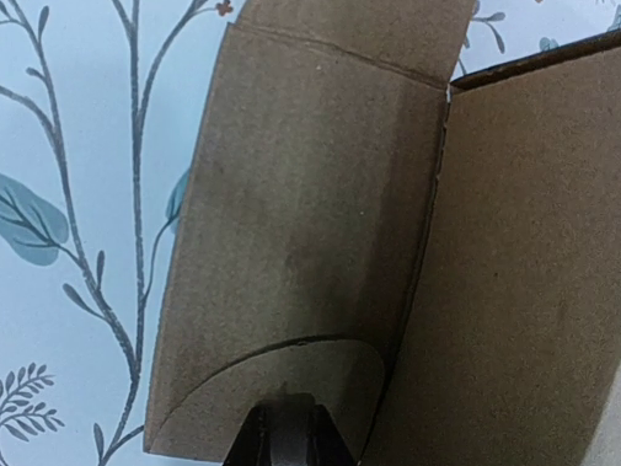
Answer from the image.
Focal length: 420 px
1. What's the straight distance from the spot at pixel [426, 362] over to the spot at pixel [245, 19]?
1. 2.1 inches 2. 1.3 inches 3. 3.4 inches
3
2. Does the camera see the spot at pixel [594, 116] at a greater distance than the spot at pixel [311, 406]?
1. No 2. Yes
1
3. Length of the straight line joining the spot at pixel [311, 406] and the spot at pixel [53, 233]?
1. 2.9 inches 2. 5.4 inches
1
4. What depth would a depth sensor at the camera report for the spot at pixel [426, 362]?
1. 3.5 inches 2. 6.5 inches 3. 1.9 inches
1
